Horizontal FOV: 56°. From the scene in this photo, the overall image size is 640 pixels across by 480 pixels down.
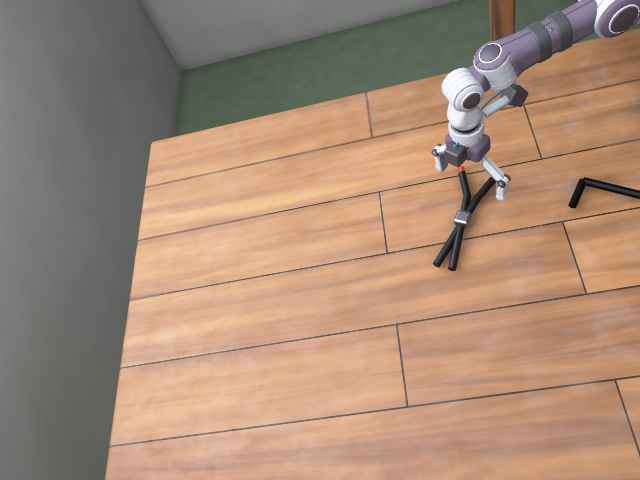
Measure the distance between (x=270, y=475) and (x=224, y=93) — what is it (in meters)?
1.889

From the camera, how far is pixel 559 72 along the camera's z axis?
103.4cm

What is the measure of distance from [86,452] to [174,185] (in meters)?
0.769

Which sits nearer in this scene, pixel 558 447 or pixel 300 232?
pixel 558 447

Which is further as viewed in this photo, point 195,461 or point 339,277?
point 339,277

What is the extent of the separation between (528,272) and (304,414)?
1.217 ft

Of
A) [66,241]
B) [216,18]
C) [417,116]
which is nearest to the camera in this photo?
[417,116]

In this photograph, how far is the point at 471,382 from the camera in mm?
796

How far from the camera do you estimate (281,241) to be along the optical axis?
0.997m

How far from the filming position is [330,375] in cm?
85.2

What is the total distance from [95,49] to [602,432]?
1763 mm

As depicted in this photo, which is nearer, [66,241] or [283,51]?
[66,241]

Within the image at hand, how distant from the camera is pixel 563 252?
0.859 meters

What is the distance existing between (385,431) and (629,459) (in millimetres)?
287

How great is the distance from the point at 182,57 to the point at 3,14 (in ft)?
3.559

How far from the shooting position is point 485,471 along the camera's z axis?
73.5 centimetres

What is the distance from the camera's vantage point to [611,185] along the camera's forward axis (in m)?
0.882

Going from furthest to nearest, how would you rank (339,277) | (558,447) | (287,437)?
(339,277)
(287,437)
(558,447)

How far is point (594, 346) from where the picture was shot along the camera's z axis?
78.0 cm

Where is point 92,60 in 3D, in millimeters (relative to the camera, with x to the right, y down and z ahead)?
(-697, -550, 1858)

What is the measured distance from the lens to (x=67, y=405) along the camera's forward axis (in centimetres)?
144.0

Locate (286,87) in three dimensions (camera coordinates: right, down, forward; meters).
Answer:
(-0.130, -0.592, 2.354)

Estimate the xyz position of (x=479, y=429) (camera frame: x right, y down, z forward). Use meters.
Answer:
(0.200, 0.238, 0.762)
